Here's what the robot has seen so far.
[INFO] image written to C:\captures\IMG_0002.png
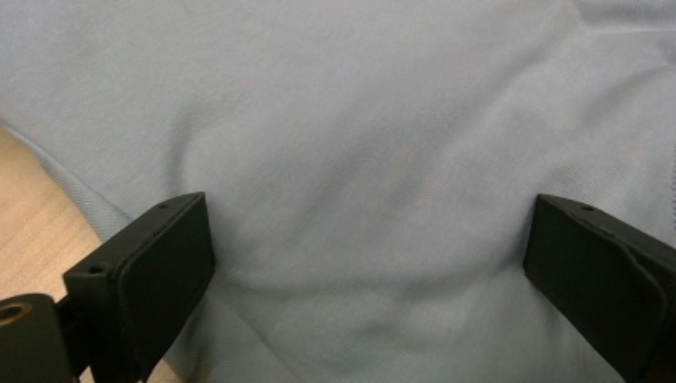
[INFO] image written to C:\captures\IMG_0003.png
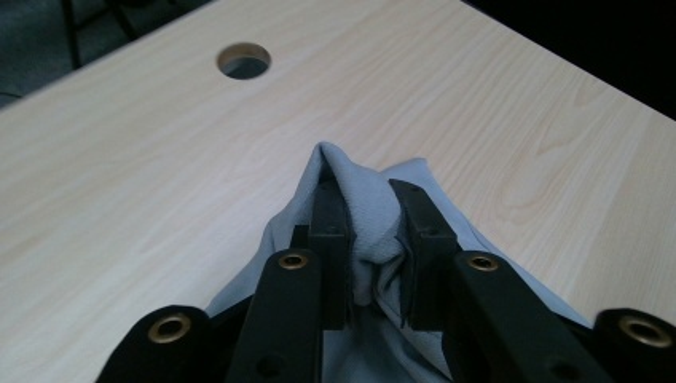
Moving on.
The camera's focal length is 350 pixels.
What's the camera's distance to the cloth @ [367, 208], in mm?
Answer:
91 millimetres
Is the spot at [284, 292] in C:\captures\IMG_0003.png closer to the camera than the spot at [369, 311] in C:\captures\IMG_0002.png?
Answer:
Yep
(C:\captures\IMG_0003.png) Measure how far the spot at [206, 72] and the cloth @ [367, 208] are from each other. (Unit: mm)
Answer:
280 millimetres
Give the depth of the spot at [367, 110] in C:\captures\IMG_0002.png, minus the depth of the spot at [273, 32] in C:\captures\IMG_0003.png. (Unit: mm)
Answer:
-235 millimetres
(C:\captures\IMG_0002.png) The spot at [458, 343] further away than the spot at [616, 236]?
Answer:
Yep
